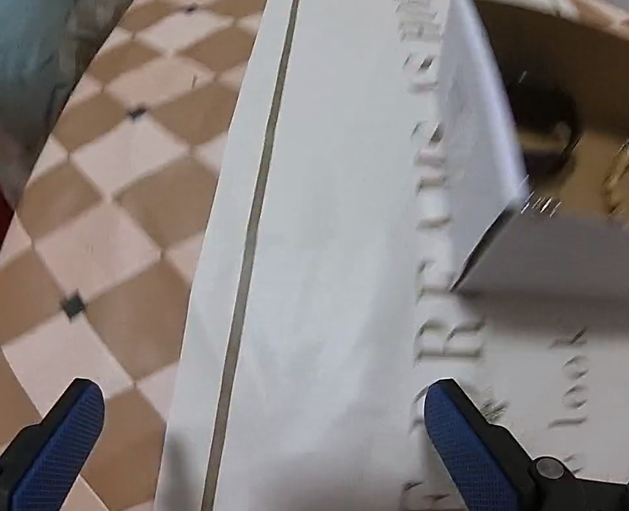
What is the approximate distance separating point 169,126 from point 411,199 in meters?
0.136

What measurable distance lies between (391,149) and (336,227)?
0.173 ft

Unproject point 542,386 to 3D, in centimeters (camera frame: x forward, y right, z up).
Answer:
(14.6, 9.8, -5.3)

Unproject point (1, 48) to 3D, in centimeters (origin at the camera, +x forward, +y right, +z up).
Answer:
(20.2, -22.1, 15.6)

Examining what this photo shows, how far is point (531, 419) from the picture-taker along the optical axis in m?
0.141

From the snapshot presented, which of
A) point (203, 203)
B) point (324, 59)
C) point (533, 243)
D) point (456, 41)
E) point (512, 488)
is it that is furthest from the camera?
point (324, 59)

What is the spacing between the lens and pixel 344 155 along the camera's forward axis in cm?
19.6

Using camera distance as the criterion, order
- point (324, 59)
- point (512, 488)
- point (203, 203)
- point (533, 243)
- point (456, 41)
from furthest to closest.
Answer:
point (324, 59) → point (203, 203) → point (456, 41) → point (533, 243) → point (512, 488)

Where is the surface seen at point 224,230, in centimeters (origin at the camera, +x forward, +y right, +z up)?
(18.1, -4.1, 1.1)

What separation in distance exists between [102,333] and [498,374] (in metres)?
0.172

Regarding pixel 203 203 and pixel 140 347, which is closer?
pixel 140 347

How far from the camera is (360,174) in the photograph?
7.51 inches

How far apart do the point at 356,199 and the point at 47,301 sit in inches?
6.26

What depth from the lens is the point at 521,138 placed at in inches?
7.71

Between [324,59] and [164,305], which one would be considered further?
[324,59]

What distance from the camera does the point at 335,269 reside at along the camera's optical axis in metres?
0.171

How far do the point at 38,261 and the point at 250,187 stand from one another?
0.395 feet

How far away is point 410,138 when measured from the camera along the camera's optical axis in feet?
0.653

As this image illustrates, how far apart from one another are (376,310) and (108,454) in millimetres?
128

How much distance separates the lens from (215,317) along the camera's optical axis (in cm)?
16.4

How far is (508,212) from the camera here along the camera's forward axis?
0.105m

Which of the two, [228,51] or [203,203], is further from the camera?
[228,51]

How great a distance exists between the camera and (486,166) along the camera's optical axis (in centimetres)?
12.3
